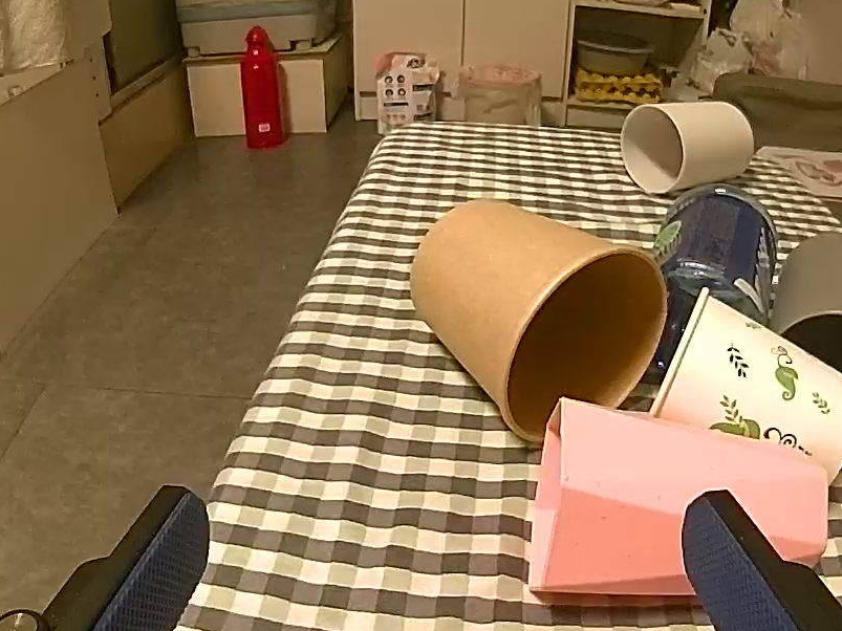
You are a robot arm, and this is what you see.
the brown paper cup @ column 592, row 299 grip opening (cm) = 7.8
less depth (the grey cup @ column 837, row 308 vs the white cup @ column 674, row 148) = grey cup
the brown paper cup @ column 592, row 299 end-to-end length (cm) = 11.2
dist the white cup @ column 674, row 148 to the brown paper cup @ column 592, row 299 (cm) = 26.5
